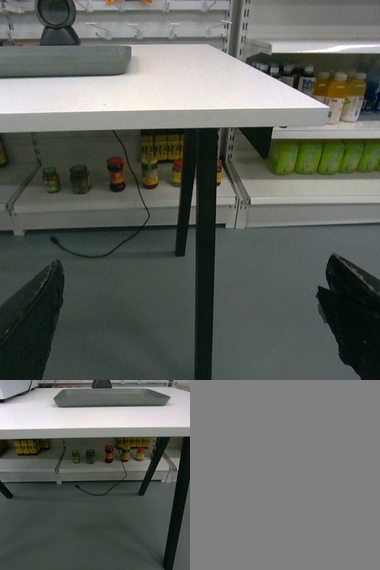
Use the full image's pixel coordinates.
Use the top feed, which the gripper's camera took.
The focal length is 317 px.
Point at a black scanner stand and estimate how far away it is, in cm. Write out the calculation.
Pixel: (59, 20)
Endpoints: (43, 24), (74, 20)
Size in the image = √((74 - 43)² + (24 - 20)²) = 31 px
Real size ≈ 7.8 cm
Depth = focal length × real size / size in the image = 317 × 7.8 / 31 = 79.8 cm
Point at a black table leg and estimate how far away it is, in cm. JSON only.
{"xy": [205, 253], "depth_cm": 65.8}
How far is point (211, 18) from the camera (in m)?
1.336
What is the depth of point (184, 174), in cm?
94.3
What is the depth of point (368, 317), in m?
0.079
